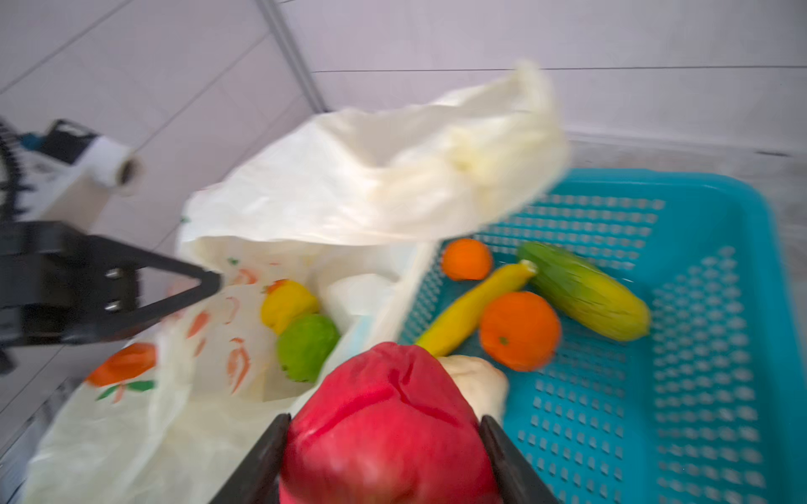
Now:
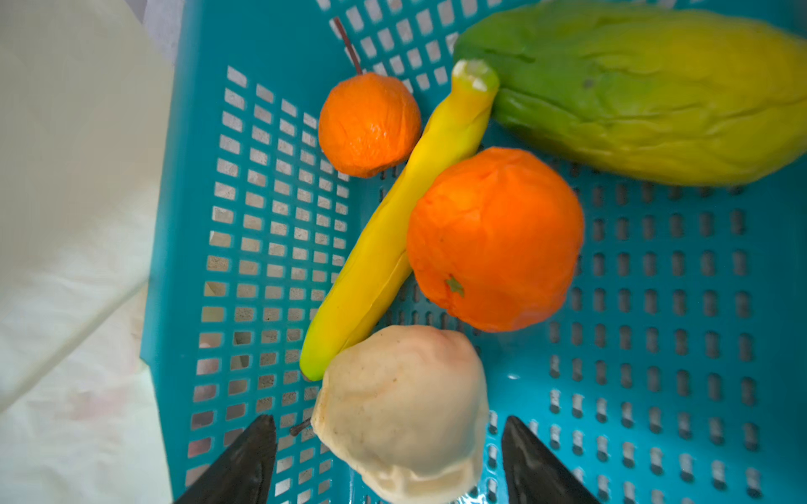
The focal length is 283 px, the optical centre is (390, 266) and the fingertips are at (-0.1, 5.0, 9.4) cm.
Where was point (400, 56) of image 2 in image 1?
[489, 236]
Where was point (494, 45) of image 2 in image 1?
[536, 254]
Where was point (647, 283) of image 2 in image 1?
[583, 373]
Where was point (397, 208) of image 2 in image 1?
[476, 300]
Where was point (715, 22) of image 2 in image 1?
[610, 280]
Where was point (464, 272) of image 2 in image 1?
[512, 333]
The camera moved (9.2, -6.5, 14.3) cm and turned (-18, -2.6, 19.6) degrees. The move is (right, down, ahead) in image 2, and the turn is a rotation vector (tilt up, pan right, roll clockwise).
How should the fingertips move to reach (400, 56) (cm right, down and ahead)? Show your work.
In image 1: (489, 236)
Lens distortion: small
With the camera's turn undone = (489, 236) rotated by (18, 2.6, -19.6) degrees = (481, 100)
Shift in x = 481 - 400 = 81 px
Pixels from centre = 481 - 390 = 91 px
Depth = (focal length * move right - pixels from centre * move ahead) / shift = (283 * 9.2 - 91 * 14.3) / 81 = (2603.6 - 1301.3) / 81 = 1302.3 / 81 = 16.1 cm
Right of the camera ~ 0.6 cm
Down from the camera ~ -11.3 cm
Offset = (right, down, depth) - fingertips = (0.6, -11.3, 16.1) - (-0.1, 5.0, 9.4) = (0.7, -16.3, 6.7) cm
If I closed now, would that point be between the fingertips? no
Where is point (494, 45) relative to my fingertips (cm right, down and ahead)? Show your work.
In image 1: (536, 254)
Lens distortion: small, but non-square pixels can throw off triangulation
Depth by eye ~ 11.6 cm
Right of the camera ~ 4.3 cm
Down from the camera ~ -8.5 cm
Offset = (right, down, depth) - fingertips = (4.3, -8.5, 11.6) - (-0.1, 5.0, 9.4) = (4.4, -13.5, 2.2) cm
If I closed now, would that point be between the fingertips? no
